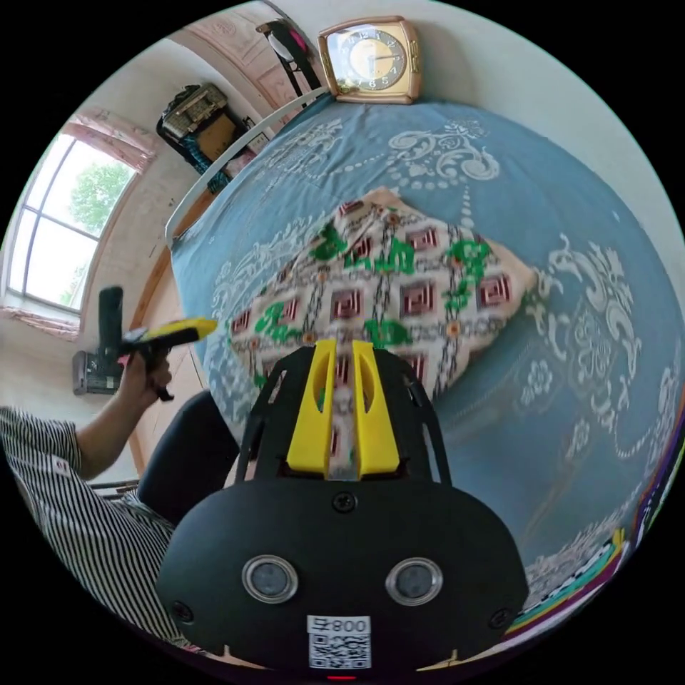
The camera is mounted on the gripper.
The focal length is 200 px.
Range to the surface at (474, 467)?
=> 0.235 m
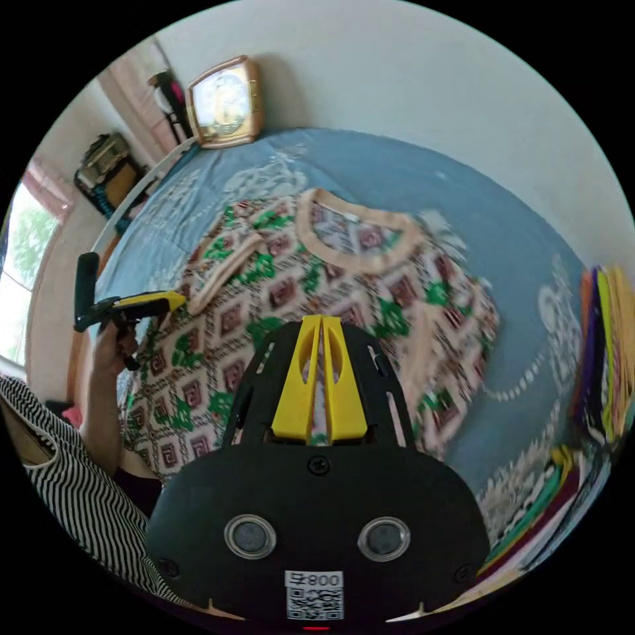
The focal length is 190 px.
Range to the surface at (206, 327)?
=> 0.351 m
